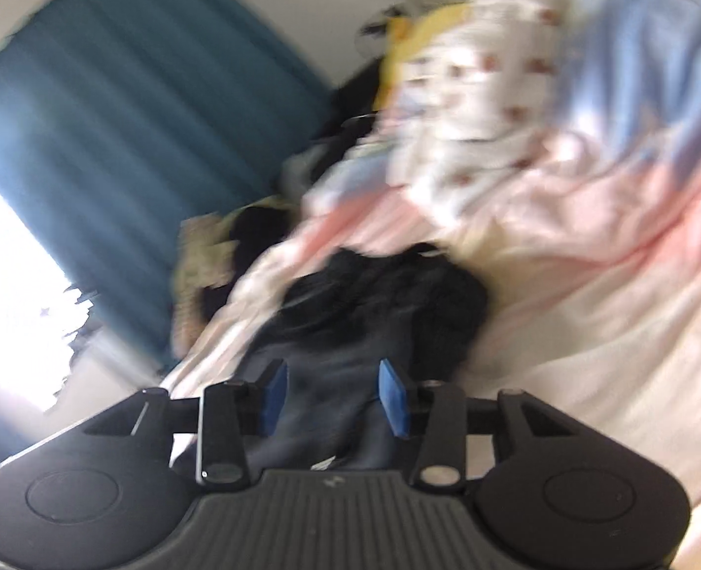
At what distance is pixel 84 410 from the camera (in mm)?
1517

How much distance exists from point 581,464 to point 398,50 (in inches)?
39.08

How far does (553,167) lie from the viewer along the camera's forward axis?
296 millimetres

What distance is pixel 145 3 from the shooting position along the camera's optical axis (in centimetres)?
128.7

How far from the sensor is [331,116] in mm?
1891

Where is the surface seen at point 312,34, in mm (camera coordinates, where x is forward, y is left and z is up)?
(1546, 178, 1265)

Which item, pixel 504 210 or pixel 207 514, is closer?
pixel 207 514

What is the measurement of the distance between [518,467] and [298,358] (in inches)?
10.64

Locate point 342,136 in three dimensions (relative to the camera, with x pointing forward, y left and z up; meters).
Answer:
(1.213, 0.025, 0.517)

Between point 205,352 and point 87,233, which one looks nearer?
point 205,352

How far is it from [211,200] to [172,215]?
205 mm

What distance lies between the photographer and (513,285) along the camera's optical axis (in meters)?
0.270

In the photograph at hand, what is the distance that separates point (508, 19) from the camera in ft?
0.877

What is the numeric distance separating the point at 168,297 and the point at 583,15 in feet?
5.946

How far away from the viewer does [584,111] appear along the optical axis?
0.883ft

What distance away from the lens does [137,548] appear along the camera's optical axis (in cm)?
3.5
